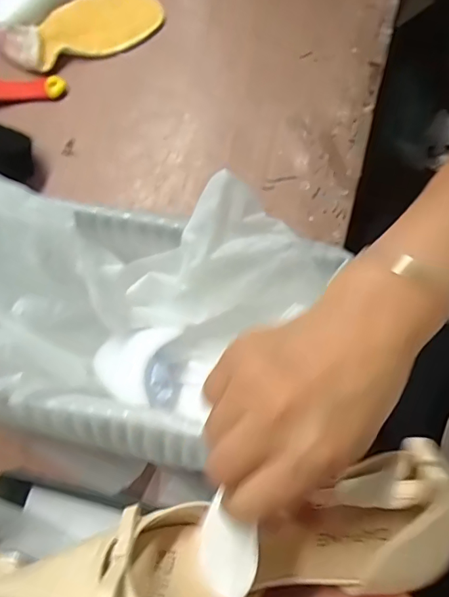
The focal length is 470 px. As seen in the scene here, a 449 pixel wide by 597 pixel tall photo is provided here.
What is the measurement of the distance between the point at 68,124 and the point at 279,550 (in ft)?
1.519

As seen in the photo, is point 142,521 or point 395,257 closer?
point 395,257

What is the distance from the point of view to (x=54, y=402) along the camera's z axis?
1.113 ft

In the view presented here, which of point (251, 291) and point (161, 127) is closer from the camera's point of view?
point (251, 291)

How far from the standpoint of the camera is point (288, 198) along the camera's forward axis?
488 millimetres

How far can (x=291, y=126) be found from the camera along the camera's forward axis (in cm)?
51.1

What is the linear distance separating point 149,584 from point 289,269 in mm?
233

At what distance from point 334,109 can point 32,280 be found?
35.1 centimetres

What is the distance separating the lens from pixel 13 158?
48.1 cm

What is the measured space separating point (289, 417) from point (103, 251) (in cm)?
25.5

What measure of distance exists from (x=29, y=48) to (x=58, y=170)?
143mm

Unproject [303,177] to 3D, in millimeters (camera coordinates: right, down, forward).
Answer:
(82, -123, 491)

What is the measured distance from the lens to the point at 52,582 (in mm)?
256

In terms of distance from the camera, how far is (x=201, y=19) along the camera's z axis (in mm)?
563

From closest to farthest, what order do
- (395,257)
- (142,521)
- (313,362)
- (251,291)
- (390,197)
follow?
1. (313,362)
2. (395,257)
3. (142,521)
4. (251,291)
5. (390,197)

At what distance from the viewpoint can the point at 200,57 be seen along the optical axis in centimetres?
54.6

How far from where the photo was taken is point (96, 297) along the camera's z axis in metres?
0.389

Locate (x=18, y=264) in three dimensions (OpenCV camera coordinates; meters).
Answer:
(-0.151, -0.024, 0.360)

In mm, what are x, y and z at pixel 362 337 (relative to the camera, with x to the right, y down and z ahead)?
(62, 18, 208)

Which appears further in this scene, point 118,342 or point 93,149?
point 93,149

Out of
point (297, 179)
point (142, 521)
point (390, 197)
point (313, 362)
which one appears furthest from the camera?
point (390, 197)

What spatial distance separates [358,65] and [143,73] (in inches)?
9.20

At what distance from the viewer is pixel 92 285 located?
0.384 metres
